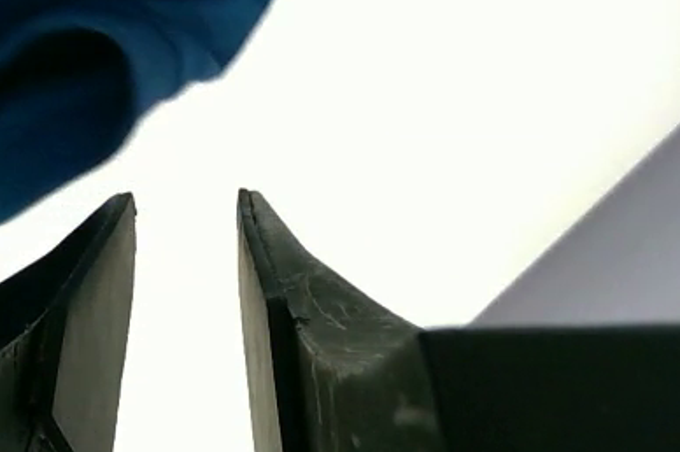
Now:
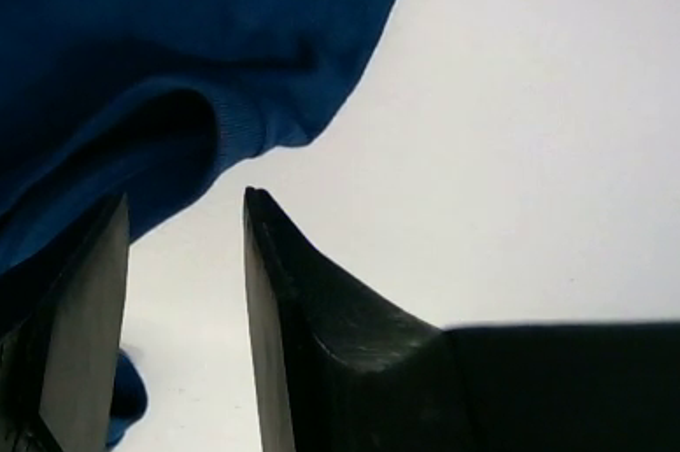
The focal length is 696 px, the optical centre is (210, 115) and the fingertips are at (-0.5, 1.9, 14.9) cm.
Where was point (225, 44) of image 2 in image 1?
out of view
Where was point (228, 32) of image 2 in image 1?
out of view
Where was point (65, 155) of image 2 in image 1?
out of view
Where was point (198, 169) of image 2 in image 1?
[108, 116]
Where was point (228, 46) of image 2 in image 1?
out of view
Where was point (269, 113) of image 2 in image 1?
[181, 43]
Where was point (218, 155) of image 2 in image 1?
[133, 102]
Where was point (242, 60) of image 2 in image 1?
out of view
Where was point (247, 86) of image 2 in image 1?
[157, 18]
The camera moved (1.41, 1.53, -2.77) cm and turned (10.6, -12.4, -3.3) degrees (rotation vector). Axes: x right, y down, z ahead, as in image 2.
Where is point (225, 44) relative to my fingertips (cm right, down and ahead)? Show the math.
In image 1: out of view, so can't triangulate
Depth by eye ≈ 20.4 cm
Right of the camera = (x − centre x) × depth / focal length = (225 − 210) × 20.4 / 696 = 0.4 cm
Down from the camera = (y − centre y) × depth / focal length = (44 − 115) × 20.4 / 696 = -2.1 cm
From the fingertips = (right, down, depth) − fingertips = (0.4, -2.1, 20.4) − (-0.5, 1.9, 14.9) = (0.9, -4.0, 5.5) cm
If I closed now, would that point be between the fingertips? no
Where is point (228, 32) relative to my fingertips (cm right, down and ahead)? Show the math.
In image 1: out of view, so can't triangulate
Depth by eye ≈ 20.3 cm
Right of the camera = (x − centre x) × depth / focal length = (228 − 210) × 20.3 / 696 = 0.5 cm
Down from the camera = (y − centre y) × depth / focal length = (32 − 115) × 20.3 / 696 = -2.4 cm
From the fingertips = (right, down, depth) − fingertips = (0.5, -2.4, 20.3) − (-0.5, 1.9, 14.9) = (1.0, -4.3, 5.4) cm
If I closed now, would that point be between the fingertips? no
